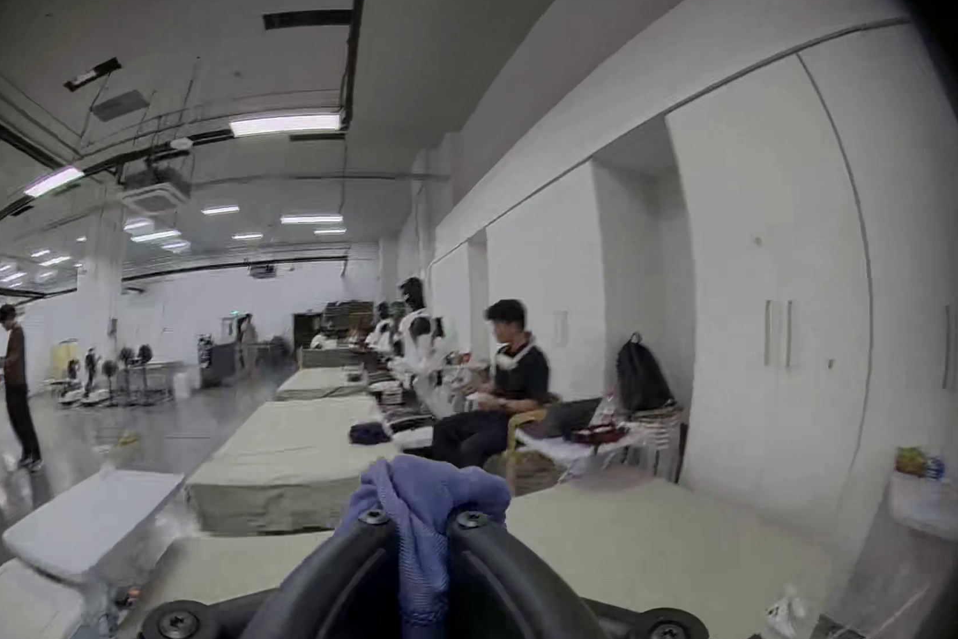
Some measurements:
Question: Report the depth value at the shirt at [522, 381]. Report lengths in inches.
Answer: Roughly 74.3 in.

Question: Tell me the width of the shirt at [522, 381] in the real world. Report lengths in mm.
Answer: About 330 mm, judging by the image.

